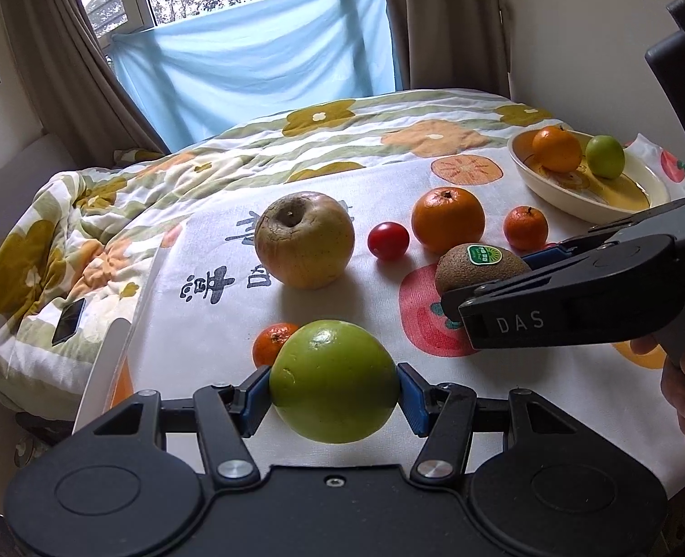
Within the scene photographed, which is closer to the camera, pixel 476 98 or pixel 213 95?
pixel 476 98

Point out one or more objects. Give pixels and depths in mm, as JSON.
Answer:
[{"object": "green apple", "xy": [335, 380], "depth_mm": 119}]

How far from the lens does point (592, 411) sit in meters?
0.146

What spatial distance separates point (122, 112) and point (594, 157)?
1.750 metres

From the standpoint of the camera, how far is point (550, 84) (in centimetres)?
98.6

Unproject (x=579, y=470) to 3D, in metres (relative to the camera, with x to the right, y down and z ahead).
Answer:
(0.051, 0.040, 0.050)

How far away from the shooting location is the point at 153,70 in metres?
1.201

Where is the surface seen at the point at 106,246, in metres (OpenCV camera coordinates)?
(-0.702, -0.105, 0.829)

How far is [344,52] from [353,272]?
1507mm

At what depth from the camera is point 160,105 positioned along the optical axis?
1.328m

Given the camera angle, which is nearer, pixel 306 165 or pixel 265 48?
pixel 306 165

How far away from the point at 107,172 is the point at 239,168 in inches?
29.48

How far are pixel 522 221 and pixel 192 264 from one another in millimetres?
301

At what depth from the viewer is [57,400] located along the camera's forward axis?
500mm

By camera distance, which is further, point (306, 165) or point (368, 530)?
point (306, 165)

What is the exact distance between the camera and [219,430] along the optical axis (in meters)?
0.075

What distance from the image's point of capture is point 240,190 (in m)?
0.855

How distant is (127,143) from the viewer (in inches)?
53.66
